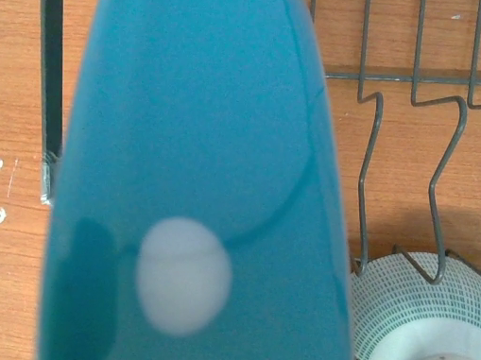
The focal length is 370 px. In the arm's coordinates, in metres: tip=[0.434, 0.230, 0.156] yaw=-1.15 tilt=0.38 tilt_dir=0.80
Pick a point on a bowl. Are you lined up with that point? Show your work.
Bowl: pixel (447, 338)
Spot straight below the gripper: (272, 191)
Offset right in the image ≈ 0.087 m
Offset up in the image ≈ -0.060 m
Image right, in the arm's axes = (cos(yaw), sin(yaw)) = (cos(-1.15), sin(-1.15)) = (0.408, -0.913)
Image up, in the arm's axes = (-sin(yaw), cos(yaw)) = (0.913, 0.408)
Move = offset right * image right + offset up * image up = 0.087 * (0.408, -0.913) + (-0.060) * (0.913, 0.408) = (-0.019, -0.104) m
Goal = tip + move = (0.434, 0.230) + (-0.019, -0.104) = (0.415, 0.126) m
Length of the move = sqrt((-0.019)^2 + (-0.104)^2) = 0.106 m
Lined up (within 0.02 m)? 0.106 >= 0.02, so no
